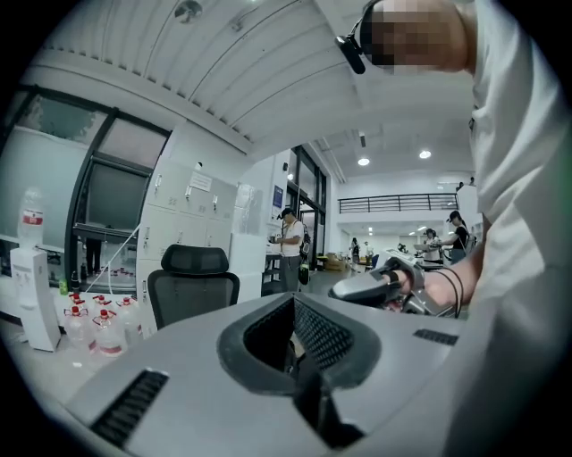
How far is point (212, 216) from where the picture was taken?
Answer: About 1293 millimeters
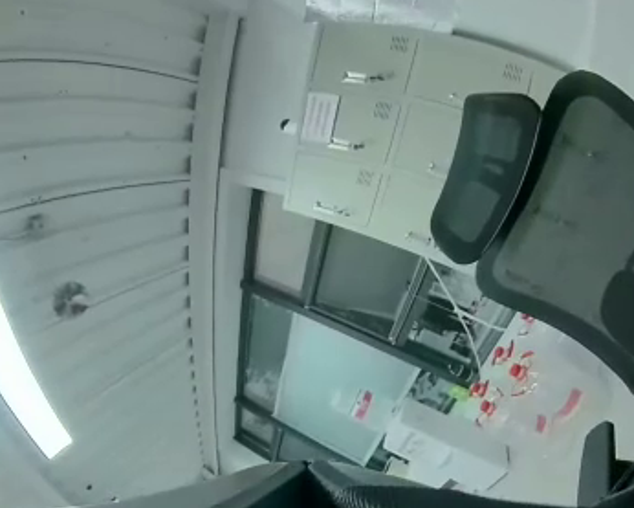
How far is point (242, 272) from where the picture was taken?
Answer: About 2631 millimeters
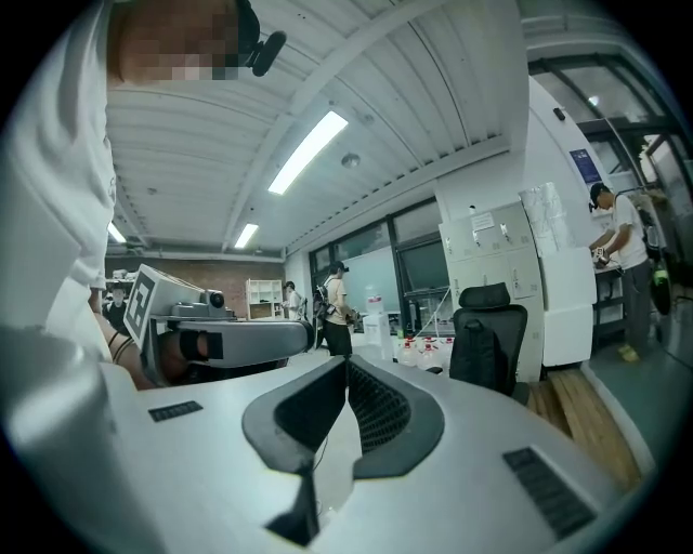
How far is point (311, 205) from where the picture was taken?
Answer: About 2827 millimeters
